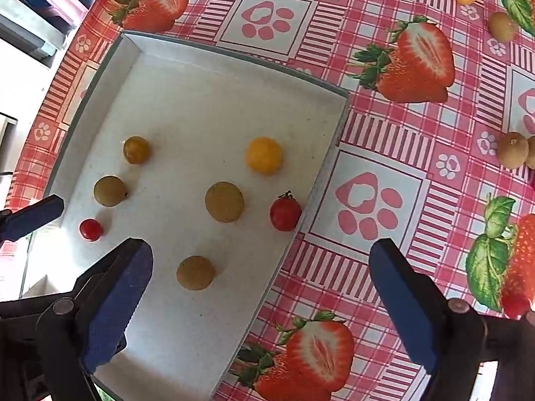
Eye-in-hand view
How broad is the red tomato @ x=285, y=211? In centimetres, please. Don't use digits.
Two centimetres

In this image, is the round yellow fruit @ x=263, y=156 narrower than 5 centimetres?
Yes

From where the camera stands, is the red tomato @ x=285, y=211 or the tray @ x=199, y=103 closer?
The red tomato

